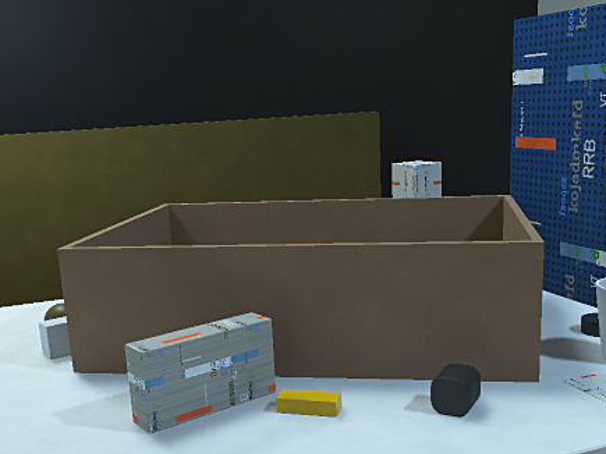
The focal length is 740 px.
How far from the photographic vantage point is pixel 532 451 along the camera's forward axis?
70.5cm

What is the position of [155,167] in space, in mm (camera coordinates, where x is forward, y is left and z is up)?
(1634, 324, 128)

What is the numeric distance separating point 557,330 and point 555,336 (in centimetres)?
2.7

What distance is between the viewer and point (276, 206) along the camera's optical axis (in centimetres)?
129.4

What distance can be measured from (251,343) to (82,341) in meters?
0.262

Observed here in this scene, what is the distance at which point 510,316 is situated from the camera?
0.868 m

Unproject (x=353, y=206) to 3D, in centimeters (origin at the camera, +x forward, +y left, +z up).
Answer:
(127.1, -8.5, 3.3)

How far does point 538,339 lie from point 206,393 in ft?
1.283

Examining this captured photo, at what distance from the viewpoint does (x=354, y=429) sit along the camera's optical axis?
770mm

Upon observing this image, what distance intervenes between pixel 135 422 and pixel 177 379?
72 millimetres

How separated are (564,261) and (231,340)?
97.0 cm

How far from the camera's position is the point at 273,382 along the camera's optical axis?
87.8 cm

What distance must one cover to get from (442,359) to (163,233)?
1.971 ft

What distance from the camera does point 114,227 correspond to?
1102mm

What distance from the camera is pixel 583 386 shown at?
85.6 centimetres

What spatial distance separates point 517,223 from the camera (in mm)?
1020

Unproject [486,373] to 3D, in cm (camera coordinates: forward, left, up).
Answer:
(88.5, -22.1, -17.7)

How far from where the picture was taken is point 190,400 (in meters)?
0.807
